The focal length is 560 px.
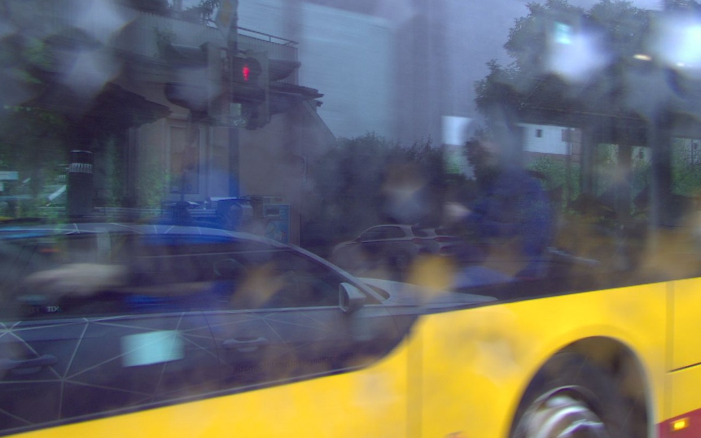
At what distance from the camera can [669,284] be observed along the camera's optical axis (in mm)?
2716

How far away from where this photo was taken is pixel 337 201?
2.04 metres

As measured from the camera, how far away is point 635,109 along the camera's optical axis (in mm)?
6104

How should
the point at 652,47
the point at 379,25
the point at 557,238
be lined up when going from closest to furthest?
the point at 379,25
the point at 557,238
the point at 652,47

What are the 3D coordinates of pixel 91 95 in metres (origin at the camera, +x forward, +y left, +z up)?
(1.13, 0.55, 0.25)

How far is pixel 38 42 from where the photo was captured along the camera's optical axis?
1017 millimetres

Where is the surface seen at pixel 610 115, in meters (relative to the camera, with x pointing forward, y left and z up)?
(6.09, -2.76, 1.06)

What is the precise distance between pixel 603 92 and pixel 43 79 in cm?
577

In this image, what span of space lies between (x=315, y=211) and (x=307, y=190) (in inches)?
3.2

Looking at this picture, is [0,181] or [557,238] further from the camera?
[557,238]

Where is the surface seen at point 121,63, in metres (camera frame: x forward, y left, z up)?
(1.29, 0.55, 0.36)

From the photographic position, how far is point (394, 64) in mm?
2026

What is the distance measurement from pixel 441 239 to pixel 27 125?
1.43 meters

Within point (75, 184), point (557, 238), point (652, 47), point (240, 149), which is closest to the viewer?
point (75, 184)

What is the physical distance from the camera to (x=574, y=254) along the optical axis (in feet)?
7.92

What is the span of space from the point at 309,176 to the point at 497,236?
902mm

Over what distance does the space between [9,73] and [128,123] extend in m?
0.28

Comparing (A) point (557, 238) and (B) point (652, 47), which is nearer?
(A) point (557, 238)

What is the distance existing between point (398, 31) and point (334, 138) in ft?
1.46

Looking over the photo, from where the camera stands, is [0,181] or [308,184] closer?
[0,181]

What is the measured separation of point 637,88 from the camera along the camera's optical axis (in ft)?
19.4

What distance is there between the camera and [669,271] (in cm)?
280

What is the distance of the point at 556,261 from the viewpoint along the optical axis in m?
2.37
